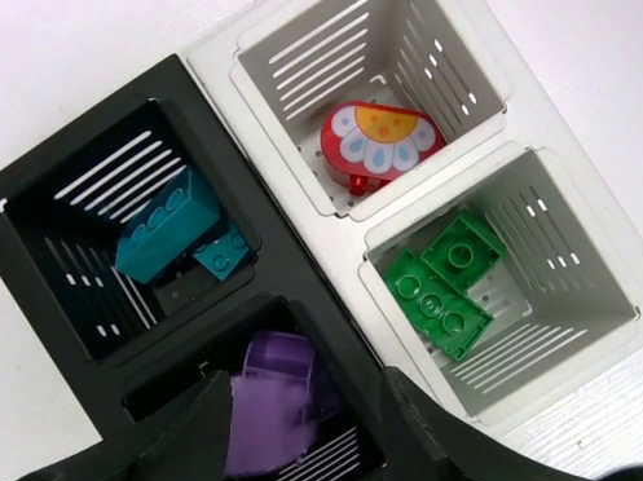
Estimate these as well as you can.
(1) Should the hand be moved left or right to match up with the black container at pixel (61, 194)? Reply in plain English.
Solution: The black container at pixel (61, 194) is positioned to the gripper's left.
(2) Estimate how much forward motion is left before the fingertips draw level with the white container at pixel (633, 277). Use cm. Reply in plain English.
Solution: Counting only the direction the gripper points, the white container at pixel (633, 277) is ahead of the jaw tips by 5.0 cm.
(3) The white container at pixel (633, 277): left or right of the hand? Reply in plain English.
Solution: Relative to the gripper, the white container at pixel (633, 277) is on the right.
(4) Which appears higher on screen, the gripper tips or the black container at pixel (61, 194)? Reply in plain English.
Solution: The black container at pixel (61, 194) is higher in the picture.
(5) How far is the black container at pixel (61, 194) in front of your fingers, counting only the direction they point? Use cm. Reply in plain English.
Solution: Ignoring sideways offset, the black container at pixel (61, 194) is ahead of the fingertips along the gripper's pointing direction by 9.9 cm.
